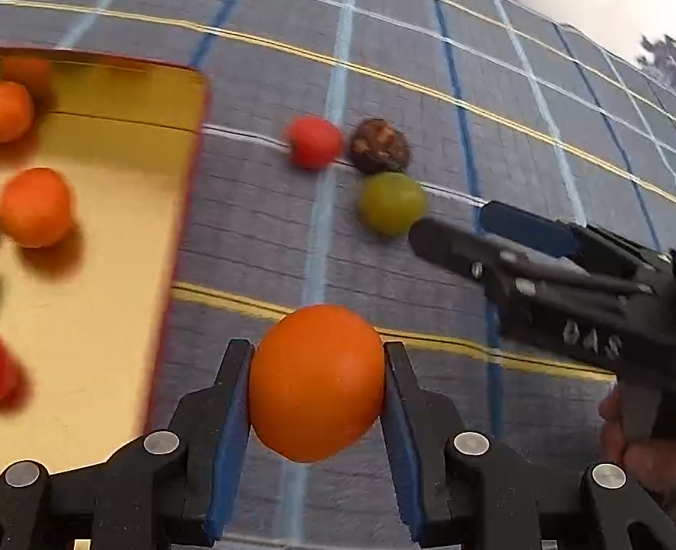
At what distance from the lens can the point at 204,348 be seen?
7.99 inches

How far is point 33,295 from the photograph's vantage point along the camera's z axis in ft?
0.61

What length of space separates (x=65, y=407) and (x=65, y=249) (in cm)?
7.9

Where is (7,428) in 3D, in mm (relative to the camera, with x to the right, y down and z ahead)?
(-138, 69, 155)

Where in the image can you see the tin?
(189, 142)

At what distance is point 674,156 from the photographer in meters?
0.48

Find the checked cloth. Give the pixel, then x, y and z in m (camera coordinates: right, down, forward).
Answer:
(387, 36), at (0.048, -0.216, 0.387)

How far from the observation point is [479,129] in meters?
0.35

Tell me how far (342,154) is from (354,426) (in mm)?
216

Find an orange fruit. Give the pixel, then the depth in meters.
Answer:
(315, 383), 0.098 meters

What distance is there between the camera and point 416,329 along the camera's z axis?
240 mm

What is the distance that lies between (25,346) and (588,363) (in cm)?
22.6

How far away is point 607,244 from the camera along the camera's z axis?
0.21 m

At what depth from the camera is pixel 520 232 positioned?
0.25 metres

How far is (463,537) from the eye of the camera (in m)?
0.07

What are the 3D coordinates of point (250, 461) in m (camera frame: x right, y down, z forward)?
(-0.036, 0.079, 0.185)

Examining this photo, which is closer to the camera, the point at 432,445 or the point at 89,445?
the point at 432,445

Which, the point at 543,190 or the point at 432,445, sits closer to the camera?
the point at 432,445

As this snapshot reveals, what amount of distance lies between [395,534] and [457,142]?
0.27 metres

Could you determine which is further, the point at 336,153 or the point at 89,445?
the point at 336,153
